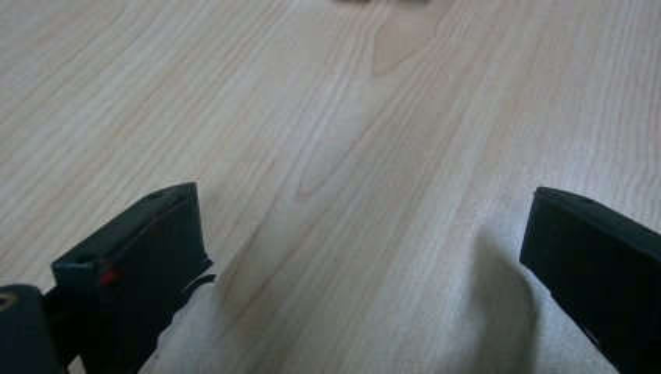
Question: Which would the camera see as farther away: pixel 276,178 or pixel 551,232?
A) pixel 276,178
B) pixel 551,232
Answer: A) pixel 276,178

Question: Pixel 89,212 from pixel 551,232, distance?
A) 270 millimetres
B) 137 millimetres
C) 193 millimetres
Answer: B) 137 millimetres

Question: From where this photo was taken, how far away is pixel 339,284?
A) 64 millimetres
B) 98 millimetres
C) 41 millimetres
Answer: B) 98 millimetres

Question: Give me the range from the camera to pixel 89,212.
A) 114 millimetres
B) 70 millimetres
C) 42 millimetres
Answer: A) 114 millimetres

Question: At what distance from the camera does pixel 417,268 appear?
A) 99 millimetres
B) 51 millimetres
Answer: A) 99 millimetres

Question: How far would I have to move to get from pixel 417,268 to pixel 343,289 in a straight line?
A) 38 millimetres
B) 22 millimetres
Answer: B) 22 millimetres

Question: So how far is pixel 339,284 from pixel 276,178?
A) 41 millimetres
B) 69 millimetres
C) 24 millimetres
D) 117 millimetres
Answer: A) 41 millimetres

